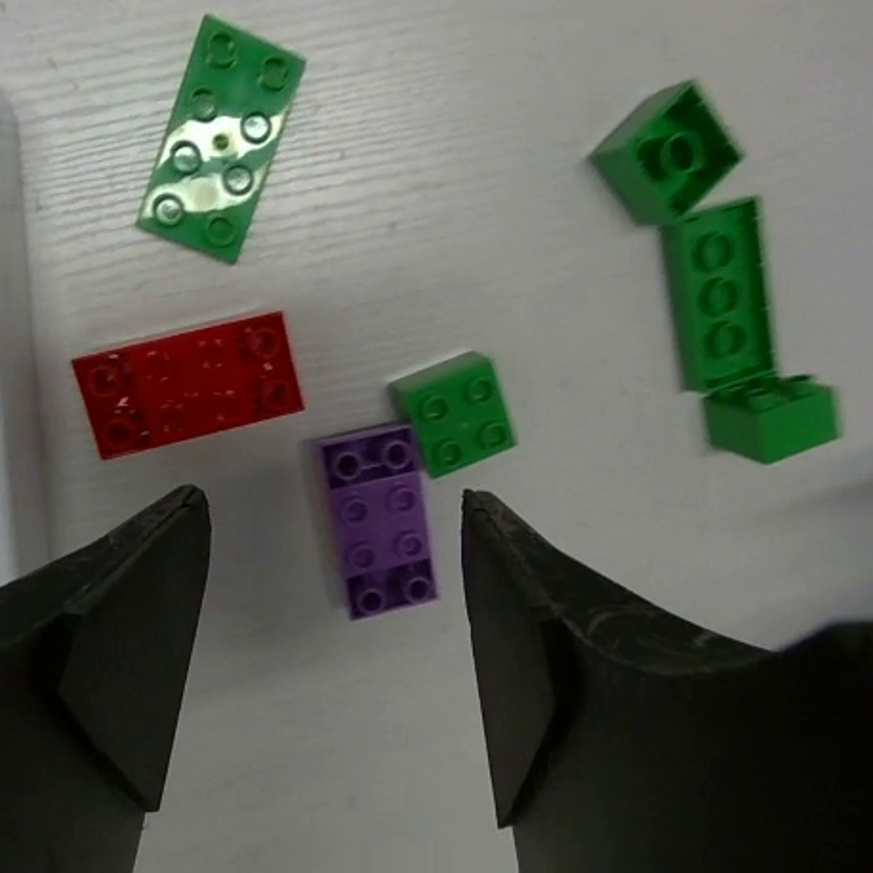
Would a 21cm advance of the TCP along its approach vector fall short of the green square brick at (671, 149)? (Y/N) N.
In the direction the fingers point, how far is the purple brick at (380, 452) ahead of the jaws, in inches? 2.5in.
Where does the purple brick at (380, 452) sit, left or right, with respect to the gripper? Right.
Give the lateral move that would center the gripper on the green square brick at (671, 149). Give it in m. 0.106m right.
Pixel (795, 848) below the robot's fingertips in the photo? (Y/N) Y.
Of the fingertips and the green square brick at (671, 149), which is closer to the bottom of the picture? The fingertips.
